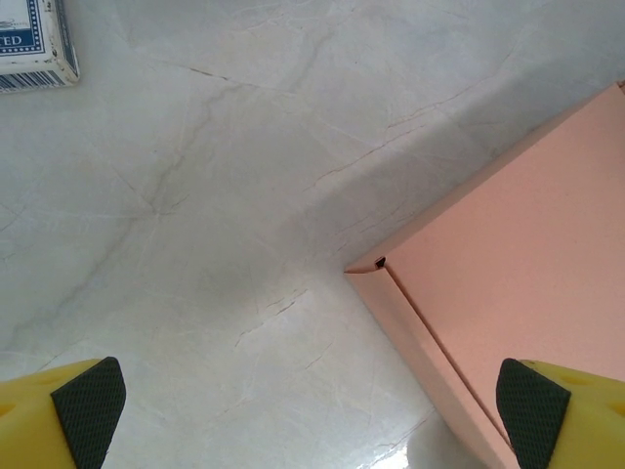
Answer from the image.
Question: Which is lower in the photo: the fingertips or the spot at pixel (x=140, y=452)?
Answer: the spot at pixel (x=140, y=452)

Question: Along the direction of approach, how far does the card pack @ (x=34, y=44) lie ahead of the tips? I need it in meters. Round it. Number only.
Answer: 0.10

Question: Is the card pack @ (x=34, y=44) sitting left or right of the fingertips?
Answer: left

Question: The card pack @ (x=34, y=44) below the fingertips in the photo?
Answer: no

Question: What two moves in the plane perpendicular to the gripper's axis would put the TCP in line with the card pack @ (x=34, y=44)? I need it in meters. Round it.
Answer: left: 0.11 / up: 0.07

